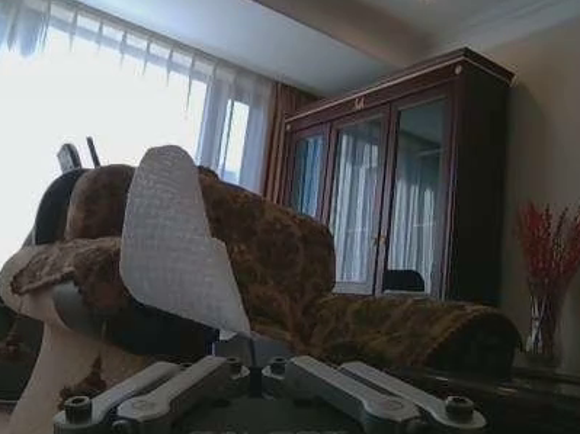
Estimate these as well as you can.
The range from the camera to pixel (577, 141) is 2.97 meters.
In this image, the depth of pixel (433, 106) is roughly 3.20 meters.
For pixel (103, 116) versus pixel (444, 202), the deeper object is pixel (103, 116).
